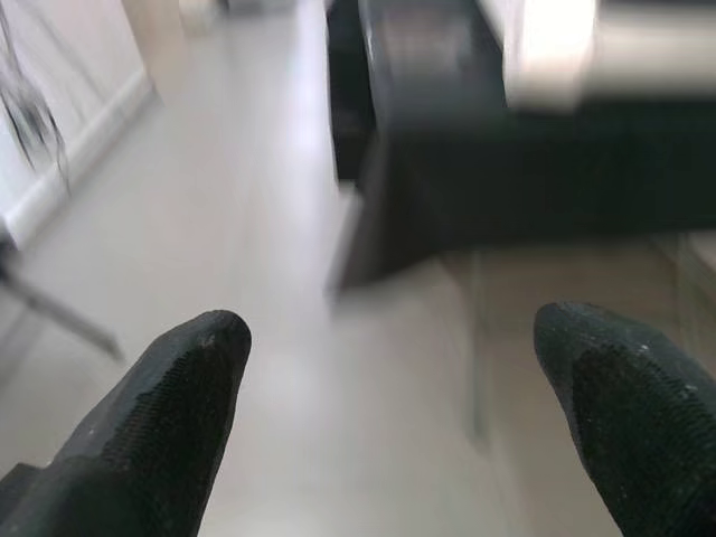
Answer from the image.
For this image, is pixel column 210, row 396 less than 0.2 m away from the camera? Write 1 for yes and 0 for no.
1
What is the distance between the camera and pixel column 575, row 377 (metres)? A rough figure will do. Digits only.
0.08
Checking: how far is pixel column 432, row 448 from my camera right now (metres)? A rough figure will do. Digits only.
0.89
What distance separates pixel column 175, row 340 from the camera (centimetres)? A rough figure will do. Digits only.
8
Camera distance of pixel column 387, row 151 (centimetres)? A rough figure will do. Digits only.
33
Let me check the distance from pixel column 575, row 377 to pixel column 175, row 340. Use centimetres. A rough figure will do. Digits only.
7
